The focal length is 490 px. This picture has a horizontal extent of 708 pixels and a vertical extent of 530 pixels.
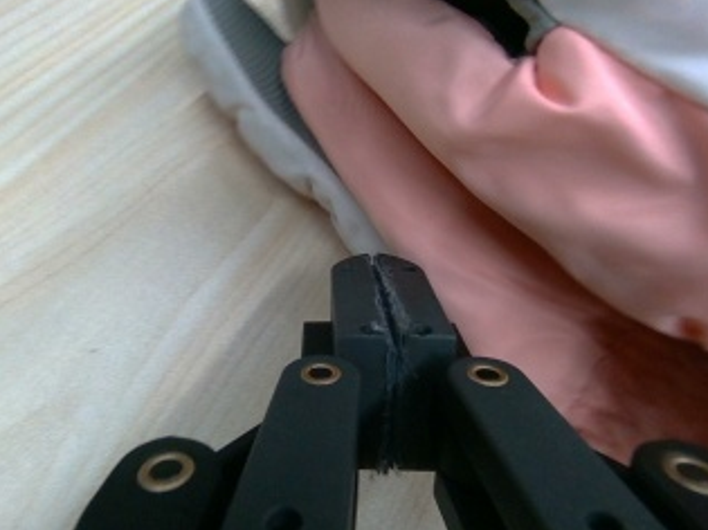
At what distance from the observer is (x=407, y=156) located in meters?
0.110

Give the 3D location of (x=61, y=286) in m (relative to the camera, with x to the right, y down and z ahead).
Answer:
(-0.072, 0.005, 0.116)

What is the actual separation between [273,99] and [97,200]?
5.5cm

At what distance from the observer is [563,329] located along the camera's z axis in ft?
0.349

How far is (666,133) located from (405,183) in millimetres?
49

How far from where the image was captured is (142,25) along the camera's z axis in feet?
0.533

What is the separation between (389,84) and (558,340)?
2.77 inches

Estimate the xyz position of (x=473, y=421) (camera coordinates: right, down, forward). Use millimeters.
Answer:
(15, 20, 63)

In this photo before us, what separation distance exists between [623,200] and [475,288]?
1.32 inches

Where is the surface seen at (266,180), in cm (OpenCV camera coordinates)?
(-2.6, -2.5, 14.4)

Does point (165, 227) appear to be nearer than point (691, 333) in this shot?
No

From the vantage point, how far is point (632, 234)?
8.3 centimetres

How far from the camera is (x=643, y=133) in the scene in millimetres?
80

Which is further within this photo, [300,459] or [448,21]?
[448,21]

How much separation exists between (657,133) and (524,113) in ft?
0.068

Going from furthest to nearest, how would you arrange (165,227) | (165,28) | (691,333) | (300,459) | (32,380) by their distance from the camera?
(165,28)
(165,227)
(32,380)
(691,333)
(300,459)

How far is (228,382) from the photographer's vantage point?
115mm

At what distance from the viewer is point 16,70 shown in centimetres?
14.3

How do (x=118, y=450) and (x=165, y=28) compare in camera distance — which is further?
(x=165, y=28)

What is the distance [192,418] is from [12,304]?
5.1 centimetres

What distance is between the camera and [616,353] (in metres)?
0.107

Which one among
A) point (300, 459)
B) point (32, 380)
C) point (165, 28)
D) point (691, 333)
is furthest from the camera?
point (165, 28)

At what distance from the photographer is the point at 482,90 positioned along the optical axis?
10.8cm
